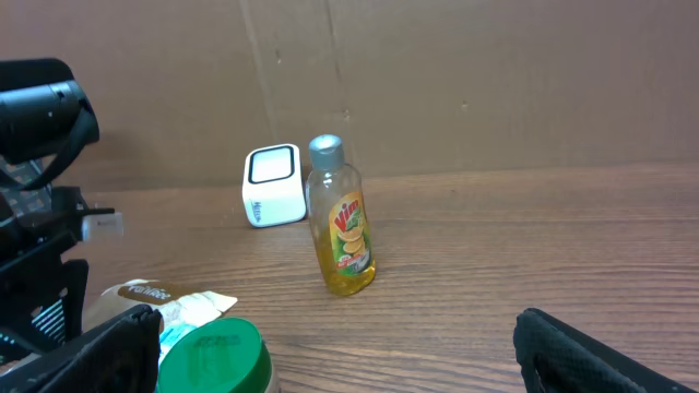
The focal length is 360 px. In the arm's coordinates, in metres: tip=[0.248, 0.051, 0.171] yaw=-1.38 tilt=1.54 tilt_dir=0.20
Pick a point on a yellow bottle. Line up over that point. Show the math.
Yellow bottle: pixel (333, 185)
Where the gripper would land: below the picture
Error right in the picture ≈ -0.024 m
Error up in the picture ≈ 0.230 m
Picture right, in the arm's axes = (cos(yaw), sin(yaw)) = (cos(-1.38), sin(-1.38)) = (0.190, -0.982)
Picture up, in the arm's axes = (-sin(yaw), cos(yaw)) = (0.982, 0.190)
Move = error right × picture right + error up × picture up = -0.024 × (0.190, -0.982) + 0.230 × (0.982, 0.190) = (0.221, 0.067) m
Target = tip + move = (0.248, 0.051) + (0.221, 0.067) = (0.469, 0.118) m
Distance to move = √(0.221² + 0.067²) = 0.231 m
Lined up before the move (within 0.02 m)? 0.231 ≥ 0.02, so no
